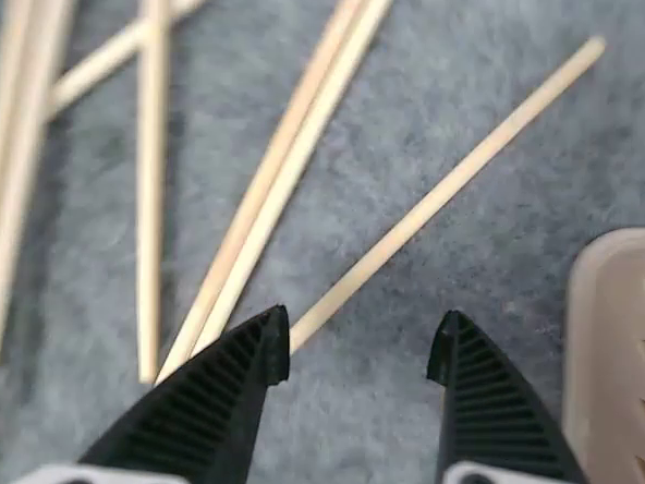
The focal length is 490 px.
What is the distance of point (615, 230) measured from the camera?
14.8cm

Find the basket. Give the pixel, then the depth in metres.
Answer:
(622,343), 0.130 metres

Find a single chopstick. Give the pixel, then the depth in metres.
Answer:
(459, 173), 0.143 metres

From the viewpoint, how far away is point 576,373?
0.148 meters

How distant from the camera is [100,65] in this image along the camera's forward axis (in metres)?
0.134

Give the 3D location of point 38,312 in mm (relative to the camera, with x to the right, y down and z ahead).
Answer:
(-80, 20, 141)

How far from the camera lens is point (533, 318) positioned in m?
0.149

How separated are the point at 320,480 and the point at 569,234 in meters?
0.106

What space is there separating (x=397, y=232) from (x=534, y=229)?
4.2 centimetres

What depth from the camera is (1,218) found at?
0.442 feet

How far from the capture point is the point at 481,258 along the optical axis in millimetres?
147

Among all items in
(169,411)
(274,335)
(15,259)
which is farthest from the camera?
(15,259)

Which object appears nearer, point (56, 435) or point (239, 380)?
point (239, 380)

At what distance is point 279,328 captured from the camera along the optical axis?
11.8 cm

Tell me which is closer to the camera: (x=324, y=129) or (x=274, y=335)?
(x=274, y=335)

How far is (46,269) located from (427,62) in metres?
0.123

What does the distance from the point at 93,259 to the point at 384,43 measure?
10.3 cm

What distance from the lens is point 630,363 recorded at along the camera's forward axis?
12.7 cm

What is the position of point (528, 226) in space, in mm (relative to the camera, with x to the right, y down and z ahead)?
(62, -5, 147)
